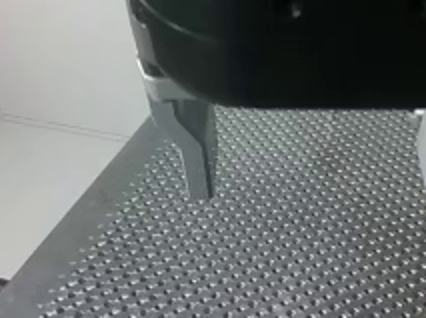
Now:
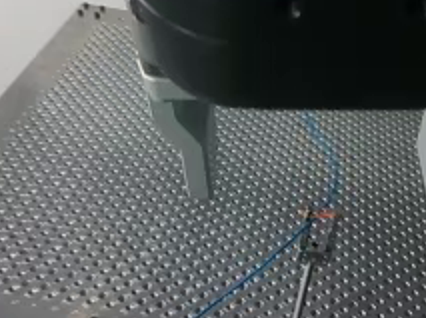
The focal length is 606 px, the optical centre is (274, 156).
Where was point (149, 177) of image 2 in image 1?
[281, 219]
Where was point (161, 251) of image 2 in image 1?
[295, 304]
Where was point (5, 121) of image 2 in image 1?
[139, 156]
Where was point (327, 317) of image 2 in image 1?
out of view
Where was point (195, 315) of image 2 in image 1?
out of view
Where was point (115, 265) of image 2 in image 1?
out of view
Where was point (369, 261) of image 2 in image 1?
out of view
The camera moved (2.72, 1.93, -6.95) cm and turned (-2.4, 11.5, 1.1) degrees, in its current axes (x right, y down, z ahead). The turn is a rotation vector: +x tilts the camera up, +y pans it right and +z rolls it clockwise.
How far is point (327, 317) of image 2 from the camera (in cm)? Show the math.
Match in image 1: out of view, so can't triangulate
Estimated depth ≈ 63.9 cm
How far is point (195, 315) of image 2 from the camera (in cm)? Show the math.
Match in image 1: out of view, so can't triangulate
Estimated depth ≈ 62.1 cm
